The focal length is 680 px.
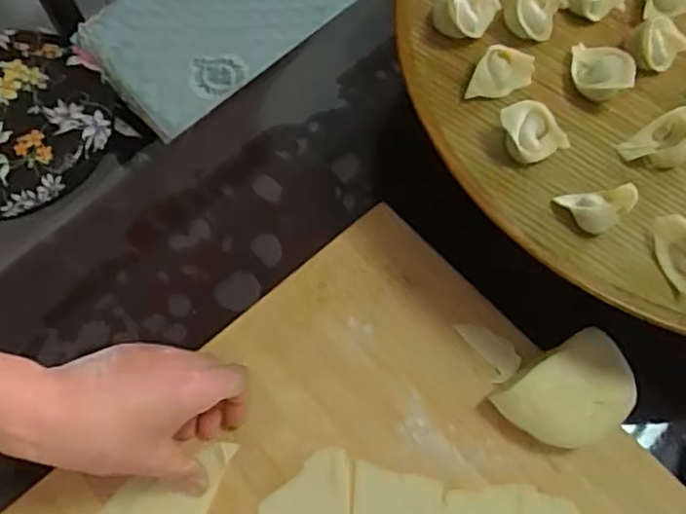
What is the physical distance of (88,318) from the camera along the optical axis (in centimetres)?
50.9

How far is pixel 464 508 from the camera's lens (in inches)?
17.48

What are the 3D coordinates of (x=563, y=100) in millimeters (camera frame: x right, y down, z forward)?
(147, -104, 453)

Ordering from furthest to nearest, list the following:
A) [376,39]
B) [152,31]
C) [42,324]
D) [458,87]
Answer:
[152,31], [376,39], [42,324], [458,87]

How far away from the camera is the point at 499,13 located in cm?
47.1

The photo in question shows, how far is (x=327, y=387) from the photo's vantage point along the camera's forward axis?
478 millimetres

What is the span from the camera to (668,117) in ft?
1.394

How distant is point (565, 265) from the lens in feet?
1.336

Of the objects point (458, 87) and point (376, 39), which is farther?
point (376, 39)

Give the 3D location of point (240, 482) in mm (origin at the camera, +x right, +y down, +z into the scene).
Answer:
(-68, 149, 449)

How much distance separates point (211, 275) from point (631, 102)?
1.078 ft

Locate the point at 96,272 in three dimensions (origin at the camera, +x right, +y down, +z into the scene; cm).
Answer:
(-19.1, 1.2, 52.6)

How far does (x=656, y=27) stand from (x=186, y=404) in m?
0.380

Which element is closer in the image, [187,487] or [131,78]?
[187,487]

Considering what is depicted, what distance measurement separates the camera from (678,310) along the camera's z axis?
392 millimetres

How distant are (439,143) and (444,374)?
0.530 ft

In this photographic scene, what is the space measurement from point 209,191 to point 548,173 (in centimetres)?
27.2

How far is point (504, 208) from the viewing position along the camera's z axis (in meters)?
0.423

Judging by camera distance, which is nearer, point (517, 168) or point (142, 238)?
point (517, 168)

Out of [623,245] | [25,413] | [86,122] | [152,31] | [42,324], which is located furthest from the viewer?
[152,31]

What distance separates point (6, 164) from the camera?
0.883 m

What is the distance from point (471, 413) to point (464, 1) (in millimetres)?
278

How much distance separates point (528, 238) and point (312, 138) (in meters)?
0.238
